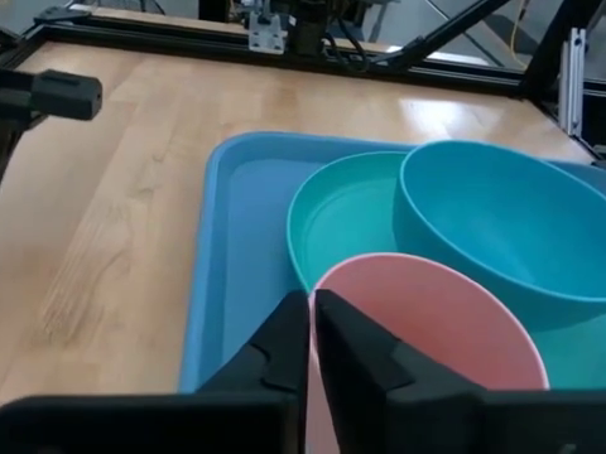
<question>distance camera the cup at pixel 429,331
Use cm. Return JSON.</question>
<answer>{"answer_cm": 17.5}</answer>
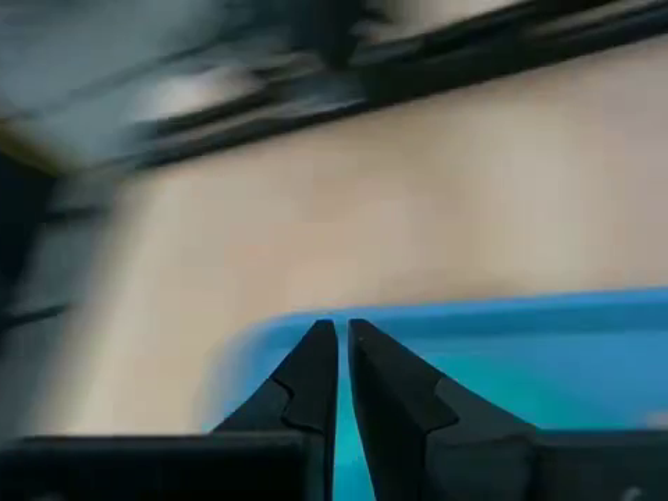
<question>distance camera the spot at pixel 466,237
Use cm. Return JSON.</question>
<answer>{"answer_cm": 37.3}</answer>
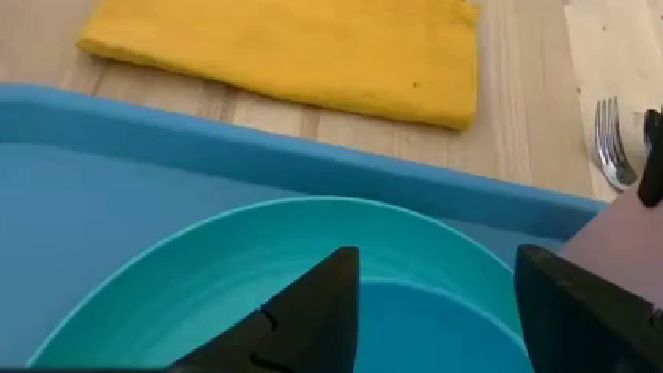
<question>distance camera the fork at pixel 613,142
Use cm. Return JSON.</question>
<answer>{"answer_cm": 34.0}</answer>
